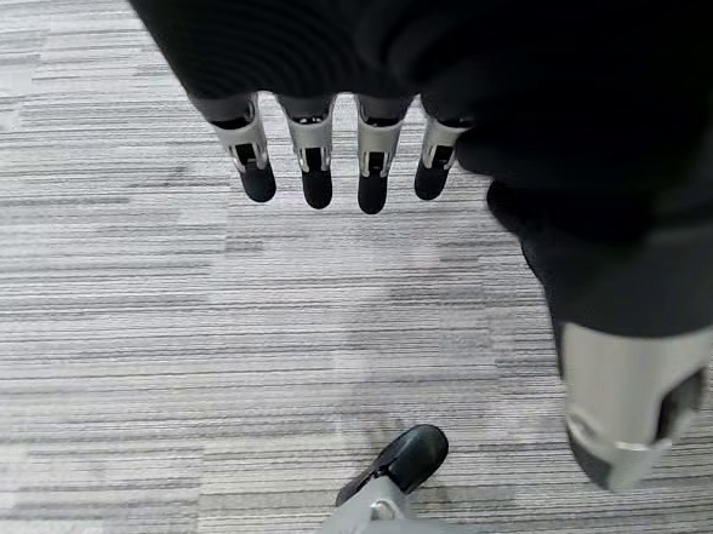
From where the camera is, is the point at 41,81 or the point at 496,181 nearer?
the point at 496,181

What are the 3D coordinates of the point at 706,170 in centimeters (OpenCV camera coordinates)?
(5.7, -1.6, 6.1)

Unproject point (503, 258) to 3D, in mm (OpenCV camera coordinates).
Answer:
(258, -15, 660)

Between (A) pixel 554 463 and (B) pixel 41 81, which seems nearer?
(A) pixel 554 463

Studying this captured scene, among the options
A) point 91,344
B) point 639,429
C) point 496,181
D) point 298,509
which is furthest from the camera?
point 91,344

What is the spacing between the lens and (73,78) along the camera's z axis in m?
0.85

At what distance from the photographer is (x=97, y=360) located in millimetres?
607

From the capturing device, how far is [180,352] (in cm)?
60.8

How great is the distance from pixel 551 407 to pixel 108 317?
0.72m

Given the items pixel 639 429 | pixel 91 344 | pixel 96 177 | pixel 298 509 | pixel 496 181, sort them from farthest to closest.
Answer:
pixel 96 177 → pixel 91 344 → pixel 298 509 → pixel 639 429 → pixel 496 181

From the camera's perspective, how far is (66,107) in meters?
0.82

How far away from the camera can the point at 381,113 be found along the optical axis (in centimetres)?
11.8

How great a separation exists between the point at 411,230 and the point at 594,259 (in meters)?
0.61

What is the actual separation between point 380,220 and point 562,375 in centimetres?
60.0

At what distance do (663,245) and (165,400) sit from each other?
0.65m

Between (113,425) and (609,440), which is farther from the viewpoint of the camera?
(113,425)

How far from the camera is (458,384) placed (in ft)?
1.89

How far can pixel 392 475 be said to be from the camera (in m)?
0.51

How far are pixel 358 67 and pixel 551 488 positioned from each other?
63.8 cm

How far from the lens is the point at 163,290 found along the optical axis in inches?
25.66

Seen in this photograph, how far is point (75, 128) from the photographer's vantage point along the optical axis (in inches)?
31.35

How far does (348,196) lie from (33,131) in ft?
2.13

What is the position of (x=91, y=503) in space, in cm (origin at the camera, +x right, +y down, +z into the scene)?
(-36.9, 33.1, 52.6)
